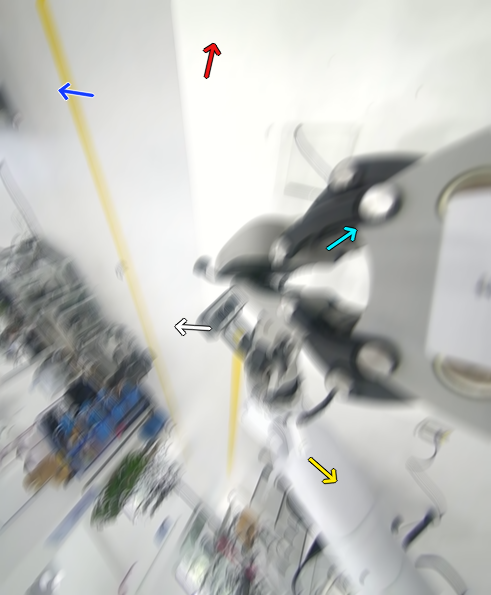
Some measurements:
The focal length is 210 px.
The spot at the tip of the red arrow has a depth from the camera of 33 centimetres.
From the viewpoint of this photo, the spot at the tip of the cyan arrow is 7 centimetres away.
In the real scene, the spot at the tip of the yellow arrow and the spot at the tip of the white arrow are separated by 229 centimetres, point to point.
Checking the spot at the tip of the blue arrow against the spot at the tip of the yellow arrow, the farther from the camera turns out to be the spot at the tip of the blue arrow.
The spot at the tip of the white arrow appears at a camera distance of 240 centimetres.
